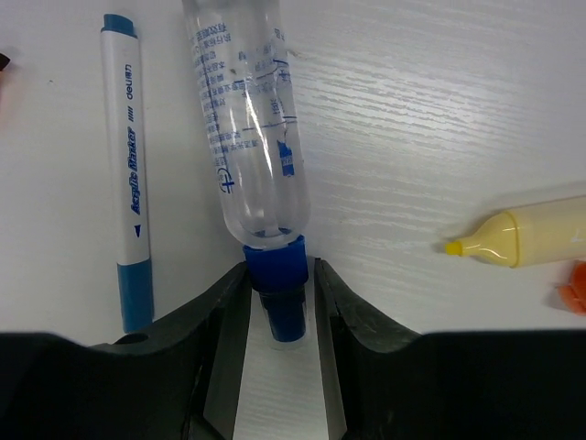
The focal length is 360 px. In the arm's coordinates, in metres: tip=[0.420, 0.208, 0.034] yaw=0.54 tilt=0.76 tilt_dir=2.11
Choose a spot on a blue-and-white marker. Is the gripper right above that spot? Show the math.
Blue-and-white marker: at (129, 183)
Where the gripper would land: (282, 269)
Error right in the picture ≈ -0.058 m
Error up in the picture ≈ 0.036 m
Picture right, in the arm's axes = (cos(yaw), sin(yaw)) = (cos(0.54), sin(0.54)) = (0.858, 0.514)
Picture up, in the arm's axes = (-sin(yaw), cos(yaw)) = (-0.514, 0.858)
Move = error right × picture right + error up × picture up = -0.058 × (0.858, 0.514) + 0.036 × (-0.514, 0.858) = (-0.068, 0.001) m
Goal = tip + move = (0.420, 0.208) + (-0.068, 0.001) = (0.352, 0.209) m
Length of the move = √((-0.068)² + 0.001²) = 0.068 m
Lined up (within 0.02 m)? 0.068 ≥ 0.02, so no
